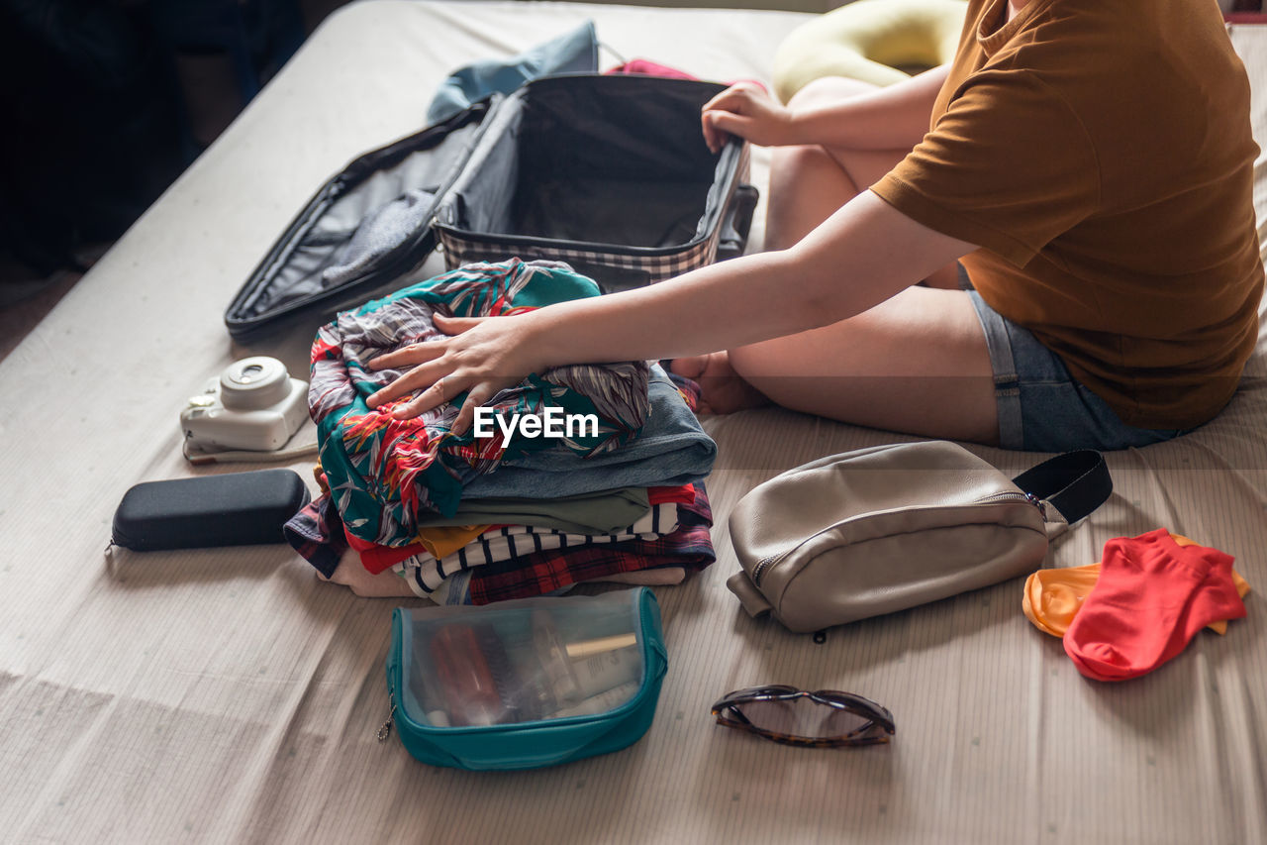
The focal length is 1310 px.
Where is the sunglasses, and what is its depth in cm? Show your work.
Location: (805, 716)
Edge pixels: (713, 707), (894, 726)
Size in pixels = sqrt((894 - 713)^2 + (726 - 707)^2) = 182 px
True size ≈ 13.2 cm
Depth = focal length * true size / size in pixels = 1310 * 13.2 / 182 = 95.0 cm
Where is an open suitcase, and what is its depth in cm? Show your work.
Location: (517, 197)
Edge pixels: (229, 307), (745, 148)
Size in pixels = sqrt((745 - 229)^2 + (307 - 148)^2) = 540 px
True size ≈ 60.3 cm
Depth = focal length * true size / size in pixels = 1310 * 60.3 / 540 = 146.3 cm
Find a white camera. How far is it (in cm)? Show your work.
Location: (245, 407)
Edge pixels: (182, 429), (307, 387)
Size in pixels = sqrt((307 - 182)^2 + (429 - 387)^2) = 132 px
True size ≈ 12.0 cm
Depth = focal length * true size / size in pixels = 1310 * 12.0 / 132 = 119.1 cm
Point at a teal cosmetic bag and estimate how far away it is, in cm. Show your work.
Location: (526, 679)
Edge pixels: (392, 696), (665, 661)
Size in pixels = sqrt((665 - 392)^2 + (696 - 661)^2) = 275 px
True size ≈ 20.6 cm
Depth = focal length * true size / size in pixels = 1310 * 20.6 / 275 = 98.1 cm
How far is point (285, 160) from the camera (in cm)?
158.2
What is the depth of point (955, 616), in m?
1.013
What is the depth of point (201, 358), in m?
1.305
